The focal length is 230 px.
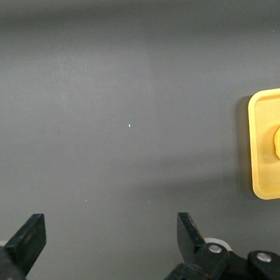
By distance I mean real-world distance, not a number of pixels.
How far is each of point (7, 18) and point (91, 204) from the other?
19.29 inches

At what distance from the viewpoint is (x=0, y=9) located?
505 millimetres

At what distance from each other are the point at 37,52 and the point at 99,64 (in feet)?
0.495

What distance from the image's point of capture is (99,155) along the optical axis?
1.830ft

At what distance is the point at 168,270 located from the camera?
603 mm

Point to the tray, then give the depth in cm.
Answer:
[261, 146], 57.6 cm

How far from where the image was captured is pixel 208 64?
0.550m

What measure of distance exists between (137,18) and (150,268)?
0.632m

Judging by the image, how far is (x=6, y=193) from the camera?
55.4 cm

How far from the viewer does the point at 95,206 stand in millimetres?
572

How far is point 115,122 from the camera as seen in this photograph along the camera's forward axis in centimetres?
55.1

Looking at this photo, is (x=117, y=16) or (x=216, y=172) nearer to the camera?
(x=117, y=16)

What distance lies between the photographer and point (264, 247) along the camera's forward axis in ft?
2.008

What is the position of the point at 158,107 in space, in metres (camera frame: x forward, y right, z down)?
(0.554, 0.044, -0.078)

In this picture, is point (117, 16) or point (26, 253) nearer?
point (26, 253)

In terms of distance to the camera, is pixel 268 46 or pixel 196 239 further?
pixel 268 46

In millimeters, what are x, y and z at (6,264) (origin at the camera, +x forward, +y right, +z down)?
(89, -55, 52)

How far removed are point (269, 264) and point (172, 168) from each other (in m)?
0.479
